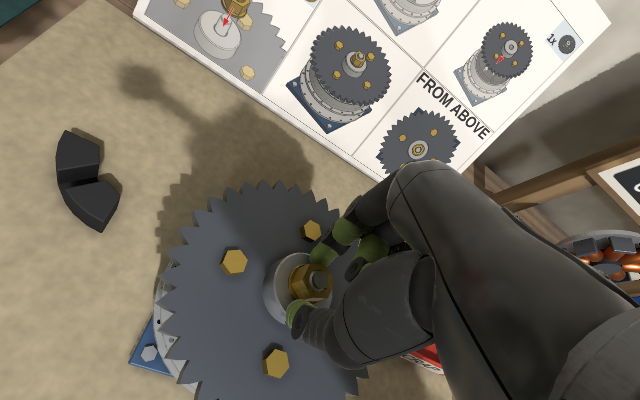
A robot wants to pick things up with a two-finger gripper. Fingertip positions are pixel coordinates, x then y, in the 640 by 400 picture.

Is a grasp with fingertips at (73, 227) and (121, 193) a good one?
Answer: Yes

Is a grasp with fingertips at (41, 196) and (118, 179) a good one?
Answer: Yes

